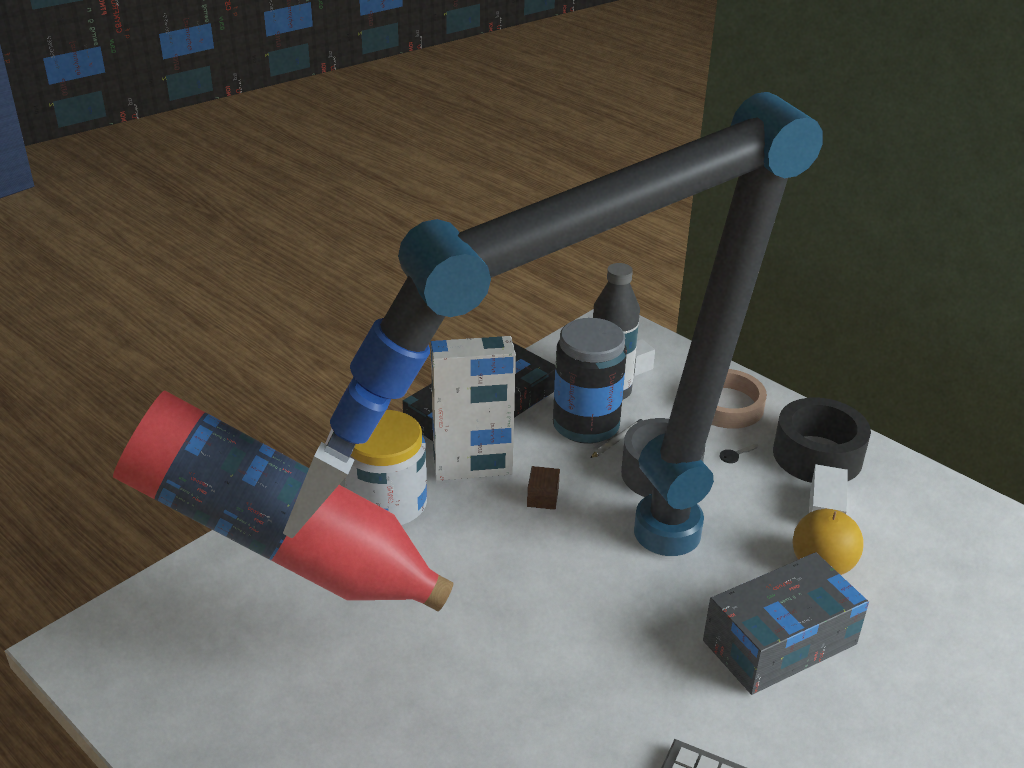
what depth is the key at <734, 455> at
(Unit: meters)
1.4
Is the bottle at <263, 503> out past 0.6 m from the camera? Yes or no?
Yes.
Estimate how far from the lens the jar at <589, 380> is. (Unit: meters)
1.4
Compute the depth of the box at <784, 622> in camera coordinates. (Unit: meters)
1.1
